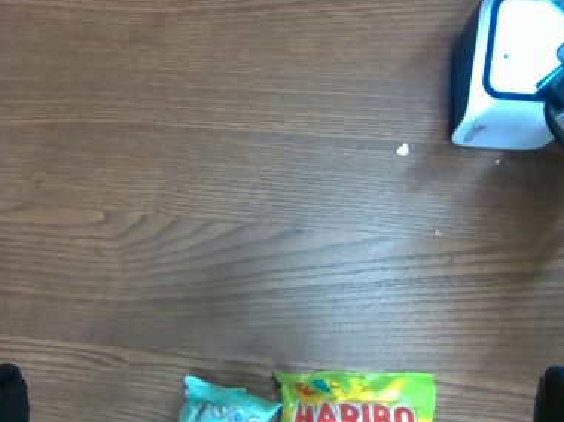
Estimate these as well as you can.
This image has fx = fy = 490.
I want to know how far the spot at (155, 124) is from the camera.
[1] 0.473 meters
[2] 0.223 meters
1
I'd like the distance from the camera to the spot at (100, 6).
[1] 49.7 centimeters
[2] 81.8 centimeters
1
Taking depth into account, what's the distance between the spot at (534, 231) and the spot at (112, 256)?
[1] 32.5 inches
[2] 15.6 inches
2
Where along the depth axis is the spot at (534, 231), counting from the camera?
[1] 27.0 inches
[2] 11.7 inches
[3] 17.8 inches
3
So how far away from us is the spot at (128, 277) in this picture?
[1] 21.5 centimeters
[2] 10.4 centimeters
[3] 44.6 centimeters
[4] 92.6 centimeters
3
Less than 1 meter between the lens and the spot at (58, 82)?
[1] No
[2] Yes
2
